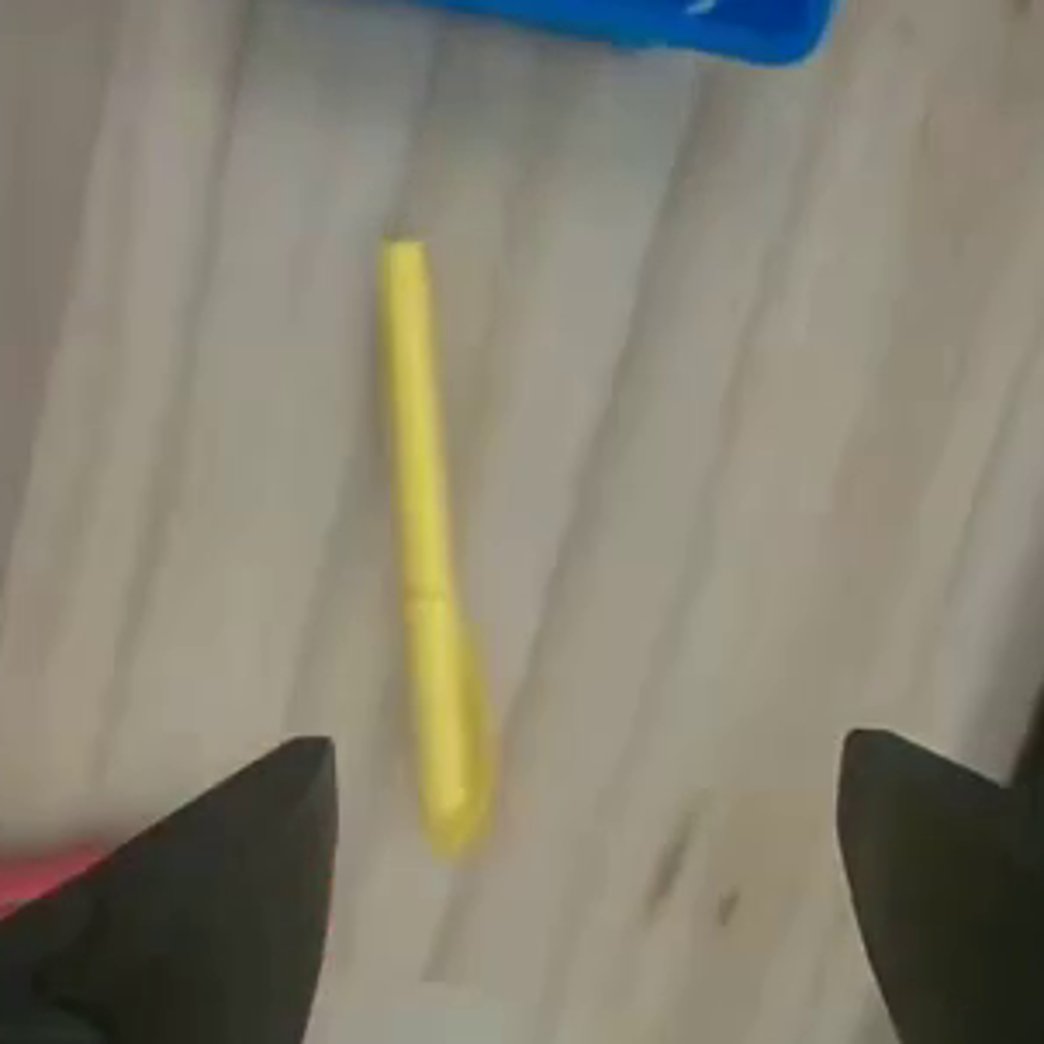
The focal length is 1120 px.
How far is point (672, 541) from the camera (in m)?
0.264
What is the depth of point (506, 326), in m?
0.247
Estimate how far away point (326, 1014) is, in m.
0.274
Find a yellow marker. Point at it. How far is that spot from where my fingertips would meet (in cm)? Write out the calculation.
Where the fingertips would meet: at (598, 780), depth ≈ 10.9 cm
Yellow marker: at (444, 655), depth ≈ 25.0 cm
Forward = object depth - fingertip depth = 25.0 - 10.9 = 14.1 cm
Right of the fingertips ≈ -2.1 cm
Down from the fingertips ≈ -0.4 cm
Straight-line distance = √(forward² + right² + down²) = √(14.1² + (-2.1)² + (-0.4)²) = 14.3 cm
